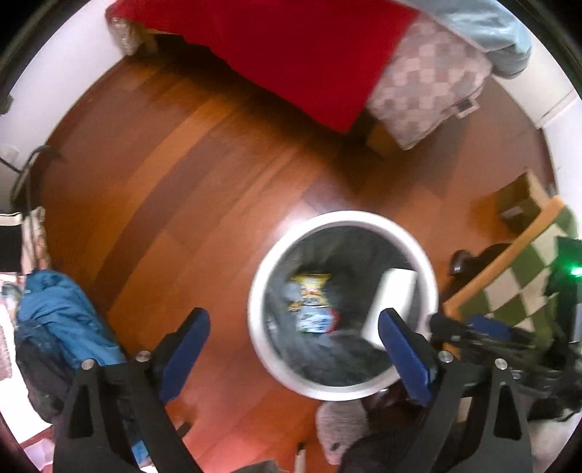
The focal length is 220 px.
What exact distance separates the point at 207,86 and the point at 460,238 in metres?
1.006

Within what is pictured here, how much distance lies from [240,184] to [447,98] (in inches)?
20.01

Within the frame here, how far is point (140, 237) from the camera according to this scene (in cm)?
50.4

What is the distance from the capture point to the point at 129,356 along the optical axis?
44.0 centimetres

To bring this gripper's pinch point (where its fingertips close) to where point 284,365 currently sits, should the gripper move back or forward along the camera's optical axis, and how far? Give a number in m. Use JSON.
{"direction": "forward", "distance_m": 0.107}

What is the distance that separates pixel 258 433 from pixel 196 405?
178 mm

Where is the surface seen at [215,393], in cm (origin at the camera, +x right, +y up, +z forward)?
(-19.3, -36.5, 44.4)

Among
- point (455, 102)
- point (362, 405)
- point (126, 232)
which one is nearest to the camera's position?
point (455, 102)

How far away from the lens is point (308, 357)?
0.324 metres

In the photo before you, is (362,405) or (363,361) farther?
(362,405)

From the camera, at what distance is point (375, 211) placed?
1.813 ft

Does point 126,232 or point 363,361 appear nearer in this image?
point 363,361

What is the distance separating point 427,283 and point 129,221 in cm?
70.7

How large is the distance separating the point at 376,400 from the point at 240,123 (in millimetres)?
850

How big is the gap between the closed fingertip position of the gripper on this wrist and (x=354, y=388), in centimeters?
19.7

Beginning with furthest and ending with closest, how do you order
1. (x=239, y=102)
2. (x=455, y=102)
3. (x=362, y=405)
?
(x=239, y=102), (x=362, y=405), (x=455, y=102)

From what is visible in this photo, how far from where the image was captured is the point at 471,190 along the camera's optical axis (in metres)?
0.598

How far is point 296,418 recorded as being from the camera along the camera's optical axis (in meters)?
0.443

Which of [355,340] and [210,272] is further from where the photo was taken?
[210,272]

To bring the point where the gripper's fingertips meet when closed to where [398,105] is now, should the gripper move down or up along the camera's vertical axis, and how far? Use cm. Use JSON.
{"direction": "up", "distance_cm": 30.6}

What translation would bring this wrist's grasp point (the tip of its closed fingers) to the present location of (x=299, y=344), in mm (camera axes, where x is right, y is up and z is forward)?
(11, -137, 235)

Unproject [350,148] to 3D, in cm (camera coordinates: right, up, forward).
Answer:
(16.4, 28.2, 58.5)

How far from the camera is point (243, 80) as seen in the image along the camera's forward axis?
24.43 inches

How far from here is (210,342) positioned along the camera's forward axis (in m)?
0.469

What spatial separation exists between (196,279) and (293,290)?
0.770ft

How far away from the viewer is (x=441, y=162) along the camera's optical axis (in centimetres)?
60.6

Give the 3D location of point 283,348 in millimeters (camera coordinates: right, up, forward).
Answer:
(-13, -127, 259)
